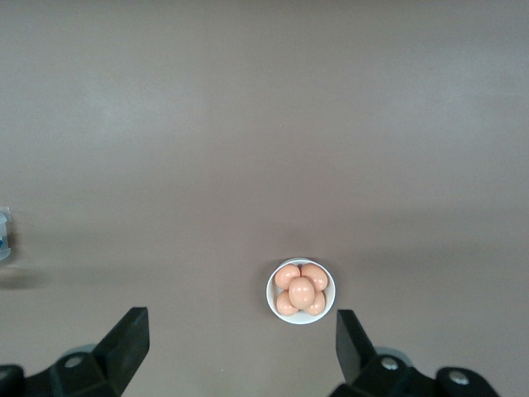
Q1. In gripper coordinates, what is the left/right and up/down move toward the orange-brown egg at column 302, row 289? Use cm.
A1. The gripper should go 7.2 centimetres to the right and 12.7 centimetres down.

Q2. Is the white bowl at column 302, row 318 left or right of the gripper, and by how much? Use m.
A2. 0.077 metres to the right.

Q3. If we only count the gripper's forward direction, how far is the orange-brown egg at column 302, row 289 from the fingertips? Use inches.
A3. The orange-brown egg at column 302, row 289: 13.5 inches.

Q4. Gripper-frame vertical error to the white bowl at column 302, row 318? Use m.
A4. For the arm to point straight at the white bowl at column 302, row 318, its up/down shift in gripper coordinates is 0.193 metres down.

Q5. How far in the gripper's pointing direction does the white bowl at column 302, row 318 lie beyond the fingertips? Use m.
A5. I'd say 0.377 metres.

